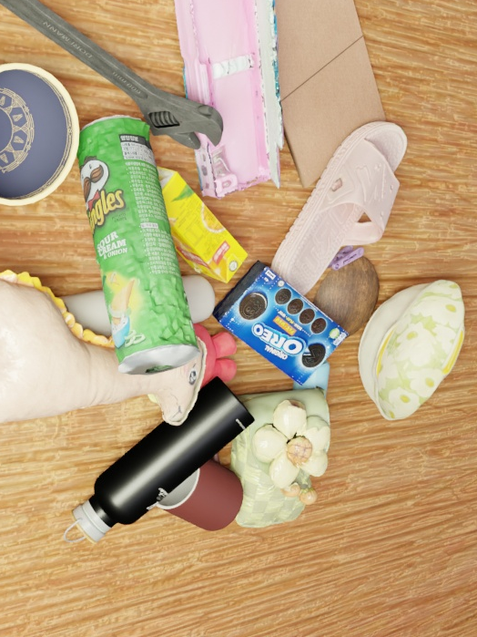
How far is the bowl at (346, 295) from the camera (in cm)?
102.6
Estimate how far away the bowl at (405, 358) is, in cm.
106.4
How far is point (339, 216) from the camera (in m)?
0.914
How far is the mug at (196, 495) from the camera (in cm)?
93.2
